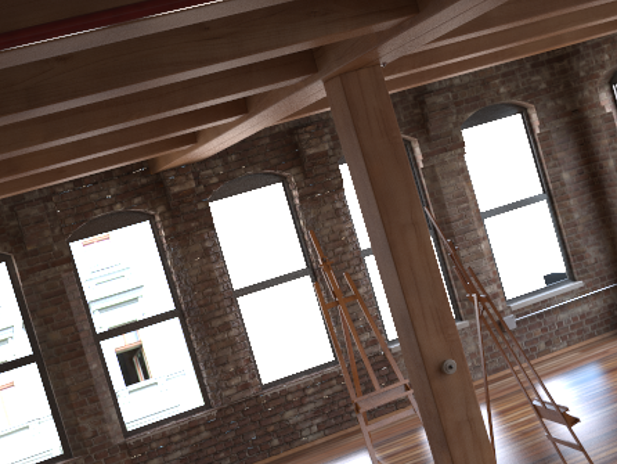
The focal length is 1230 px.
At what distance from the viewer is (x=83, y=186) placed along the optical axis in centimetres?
1183

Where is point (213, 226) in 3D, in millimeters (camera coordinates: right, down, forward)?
(-950, -53, 12275)

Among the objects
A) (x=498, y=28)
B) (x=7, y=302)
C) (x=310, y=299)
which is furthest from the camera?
(x=310, y=299)

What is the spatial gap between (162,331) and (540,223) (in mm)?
4468

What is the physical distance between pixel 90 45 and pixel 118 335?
793 cm

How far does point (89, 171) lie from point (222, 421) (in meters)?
3.35

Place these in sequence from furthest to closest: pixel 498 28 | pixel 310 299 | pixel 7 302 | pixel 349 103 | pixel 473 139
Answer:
pixel 473 139
pixel 310 299
pixel 7 302
pixel 498 28
pixel 349 103

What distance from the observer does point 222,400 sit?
1219 centimetres

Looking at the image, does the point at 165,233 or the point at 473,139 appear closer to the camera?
the point at 165,233

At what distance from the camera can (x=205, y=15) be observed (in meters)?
4.45

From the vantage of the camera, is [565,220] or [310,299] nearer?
[310,299]

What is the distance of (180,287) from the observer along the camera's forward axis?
39.9 ft

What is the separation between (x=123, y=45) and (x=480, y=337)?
3.41 meters

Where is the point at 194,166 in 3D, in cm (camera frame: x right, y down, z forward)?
(-114, -64, 1221)

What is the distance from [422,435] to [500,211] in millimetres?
3216

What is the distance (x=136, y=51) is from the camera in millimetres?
5674

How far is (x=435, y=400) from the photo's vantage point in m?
7.66

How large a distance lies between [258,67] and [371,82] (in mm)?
743

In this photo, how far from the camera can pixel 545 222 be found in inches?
542

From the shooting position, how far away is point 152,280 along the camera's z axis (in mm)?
12212

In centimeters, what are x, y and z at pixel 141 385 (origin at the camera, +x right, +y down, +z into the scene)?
(-165, 152, 1207)

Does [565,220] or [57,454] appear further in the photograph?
[565,220]

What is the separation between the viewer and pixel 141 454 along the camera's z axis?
11851mm
